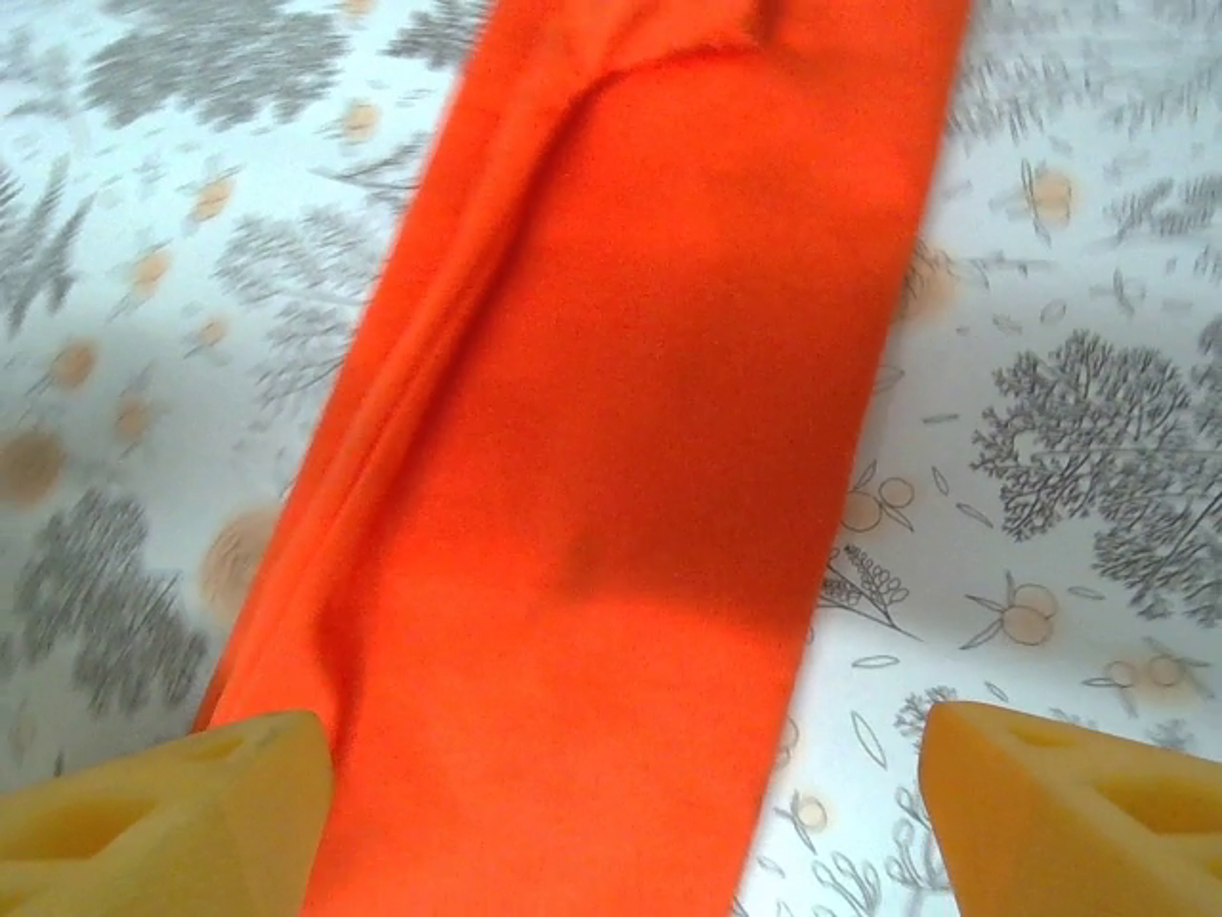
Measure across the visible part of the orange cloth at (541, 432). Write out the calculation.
Actual size: about 15.1 cm
Opposite edges: (341, 378), (837, 512)
Size in the image = sqrt((837 - 341)^2 + (512 - 378)^2) = 514 px
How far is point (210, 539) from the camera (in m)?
0.237
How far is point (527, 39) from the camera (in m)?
0.247
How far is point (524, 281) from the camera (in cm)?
22.1
